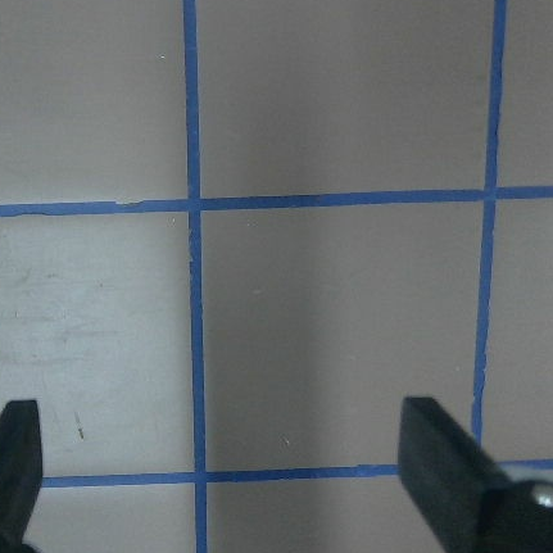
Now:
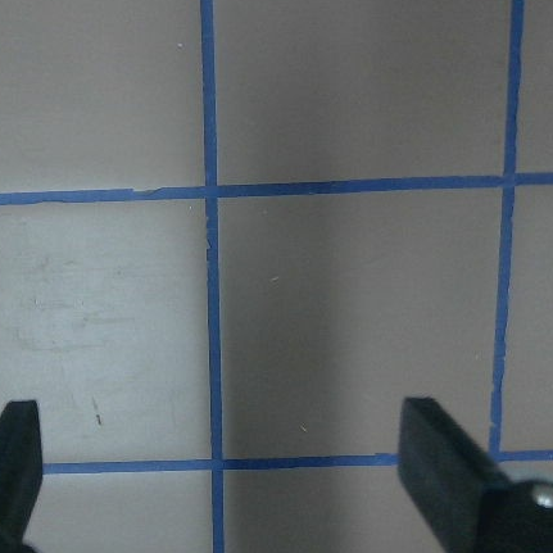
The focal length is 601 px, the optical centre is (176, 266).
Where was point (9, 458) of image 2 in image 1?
on the gripper
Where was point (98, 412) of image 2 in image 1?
[80, 426]
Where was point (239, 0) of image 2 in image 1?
[222, 12]
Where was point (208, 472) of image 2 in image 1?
[191, 485]
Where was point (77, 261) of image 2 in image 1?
[59, 274]
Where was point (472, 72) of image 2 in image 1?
[454, 86]
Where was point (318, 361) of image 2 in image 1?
[301, 373]
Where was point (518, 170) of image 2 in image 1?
[499, 184]
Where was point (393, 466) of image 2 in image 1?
[375, 477]
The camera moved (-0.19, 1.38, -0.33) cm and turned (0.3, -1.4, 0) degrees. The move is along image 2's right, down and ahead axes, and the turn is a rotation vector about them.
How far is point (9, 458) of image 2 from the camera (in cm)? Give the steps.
Same point in image 1: it moves with the camera, so can't triangulate
Depth by eye: about 12.0 cm
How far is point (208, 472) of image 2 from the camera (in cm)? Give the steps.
Same point in image 1: (191, 485)
Lens distortion: small
With the camera's turn undone = (191, 485) rotated by (-0.3, 1.4, 0) degrees = (206, 489)
Disparity in y = 489 - 472 = 17 px
Pixels from centre = 489 - 266 = 223 px
Depth = (focal length * move down - pixels from centre * move ahead) / disparity = (601 * 1.38 - 223 * (-0.33)) / 17 = (829.38 - (-73.59)) / 17 = 902.97 / 17 = 53.1 cm
